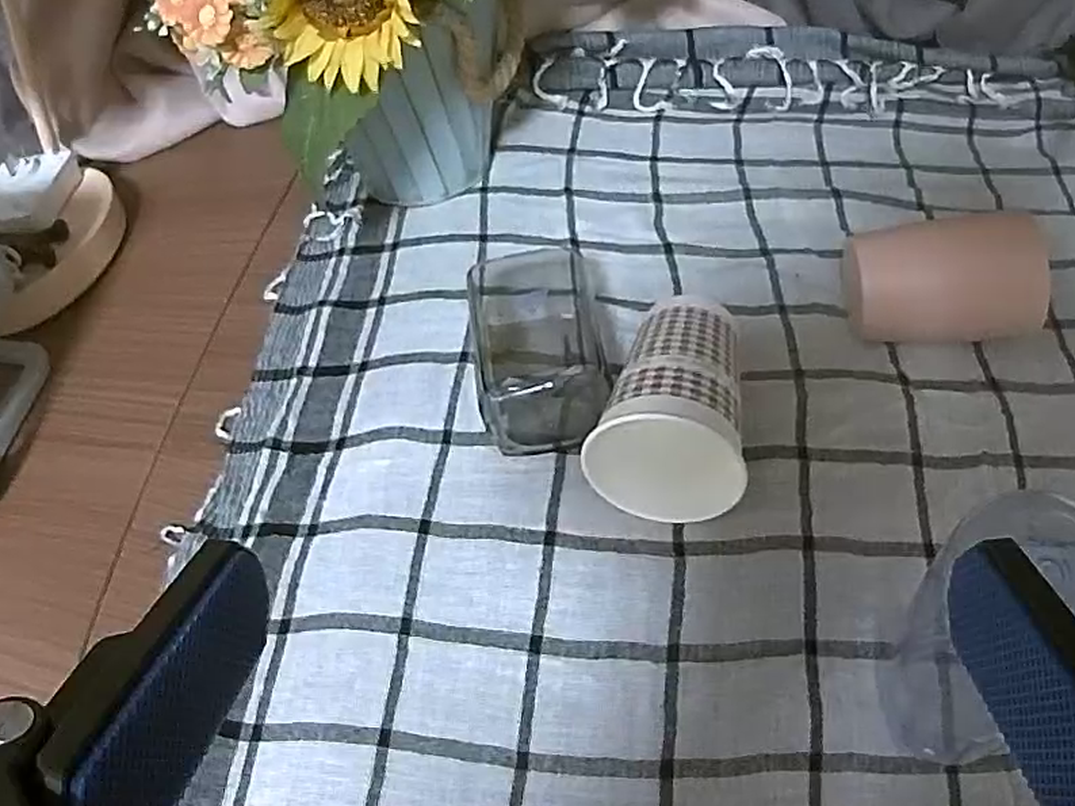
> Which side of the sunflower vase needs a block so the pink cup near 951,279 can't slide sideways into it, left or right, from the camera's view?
Right.
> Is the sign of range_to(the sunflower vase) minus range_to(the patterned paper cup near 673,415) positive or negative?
Positive.
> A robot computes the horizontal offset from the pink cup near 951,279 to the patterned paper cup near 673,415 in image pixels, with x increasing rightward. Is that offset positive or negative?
Negative.
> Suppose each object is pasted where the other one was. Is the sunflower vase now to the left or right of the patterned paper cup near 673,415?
Right.
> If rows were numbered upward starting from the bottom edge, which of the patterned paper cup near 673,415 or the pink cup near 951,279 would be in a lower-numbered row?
The patterned paper cup.
